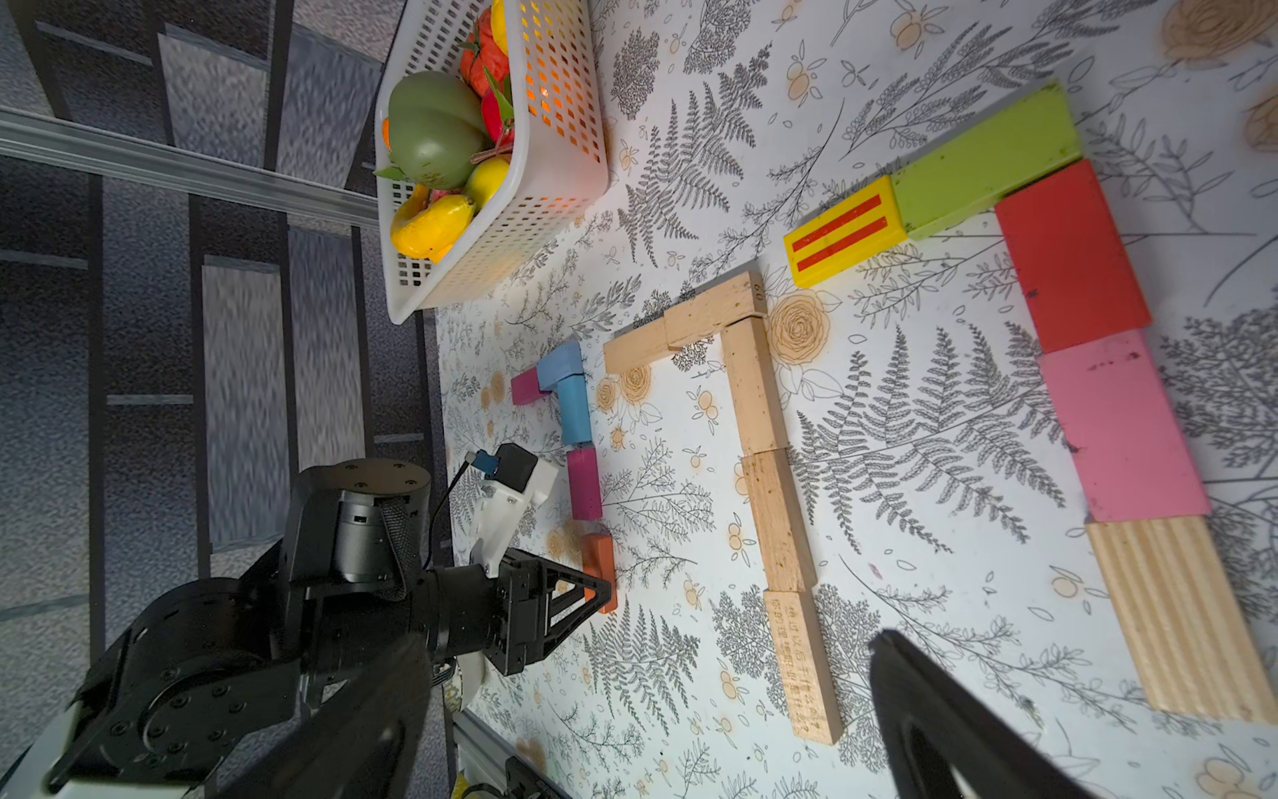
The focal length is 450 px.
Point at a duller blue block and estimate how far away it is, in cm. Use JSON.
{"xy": [574, 411], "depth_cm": 41.8}
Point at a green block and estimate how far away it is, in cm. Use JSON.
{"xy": [1022, 142], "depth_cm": 17.7}
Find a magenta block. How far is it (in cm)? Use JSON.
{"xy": [1125, 437], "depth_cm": 15.9}
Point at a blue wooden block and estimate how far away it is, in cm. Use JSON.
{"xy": [561, 361], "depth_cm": 42.8}
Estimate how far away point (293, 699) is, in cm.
24.4
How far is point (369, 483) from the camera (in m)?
0.264
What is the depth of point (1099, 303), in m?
0.162
